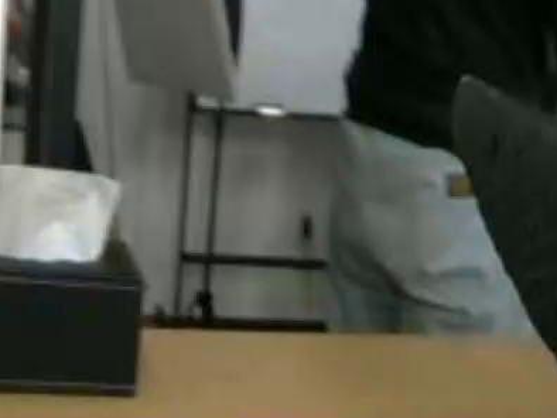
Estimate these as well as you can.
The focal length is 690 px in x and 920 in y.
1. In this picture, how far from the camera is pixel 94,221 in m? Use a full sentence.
The camera depth at pixel 94,221 is 0.71 metres.
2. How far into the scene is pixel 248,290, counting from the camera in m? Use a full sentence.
In this image, the depth of pixel 248,290 is roughly 3.30 metres.
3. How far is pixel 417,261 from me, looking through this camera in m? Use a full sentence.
The estimated depth of pixel 417,261 from the camera is 1.32 metres.
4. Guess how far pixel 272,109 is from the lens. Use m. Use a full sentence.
The estimated depth of pixel 272,109 from the camera is 3.04 metres.
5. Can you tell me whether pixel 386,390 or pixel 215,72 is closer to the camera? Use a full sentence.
Weighing pixel 386,390 against pixel 215,72 for camera distance, the nearer is pixel 386,390.
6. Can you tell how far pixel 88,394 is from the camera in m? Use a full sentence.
Pixel 88,394 lies at roughly 0.68 metres from the camera.
